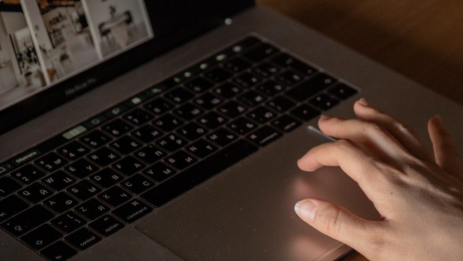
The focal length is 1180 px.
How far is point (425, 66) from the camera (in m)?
0.97
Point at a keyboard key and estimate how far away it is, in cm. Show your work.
Location: (198, 173)
Edges: (146, 201), (250, 145)
Size in the image = sqrt((250 - 146)**2 + (201 - 145)**2) = 118 px
Real size ~ 8.3 cm
Depth = focal length * real size / size in the image = 1180 * 8.3 / 118 = 83.0 cm
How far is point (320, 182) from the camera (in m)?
0.82
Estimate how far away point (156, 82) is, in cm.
91.6
